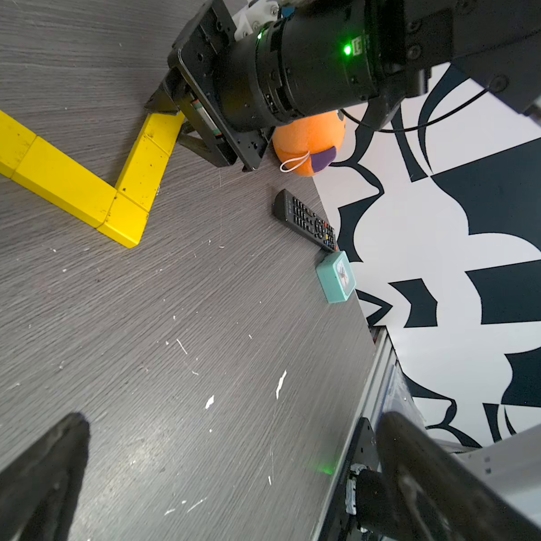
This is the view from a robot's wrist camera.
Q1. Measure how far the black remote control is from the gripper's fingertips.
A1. Around 37.9 cm.

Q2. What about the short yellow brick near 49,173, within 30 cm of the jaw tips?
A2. Yes.

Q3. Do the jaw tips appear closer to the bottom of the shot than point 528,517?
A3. No.

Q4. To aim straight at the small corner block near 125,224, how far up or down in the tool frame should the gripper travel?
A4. Up 0.5 cm.

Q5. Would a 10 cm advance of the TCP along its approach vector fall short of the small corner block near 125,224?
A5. Yes.

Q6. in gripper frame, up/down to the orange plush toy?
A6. Up 4.1 cm.

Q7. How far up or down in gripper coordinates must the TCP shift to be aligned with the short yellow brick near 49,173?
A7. Up 4.5 cm.

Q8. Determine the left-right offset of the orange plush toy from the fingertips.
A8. Right 10.1 cm.

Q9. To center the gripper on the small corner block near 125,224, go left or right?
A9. Left.

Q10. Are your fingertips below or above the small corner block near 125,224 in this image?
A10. Below.

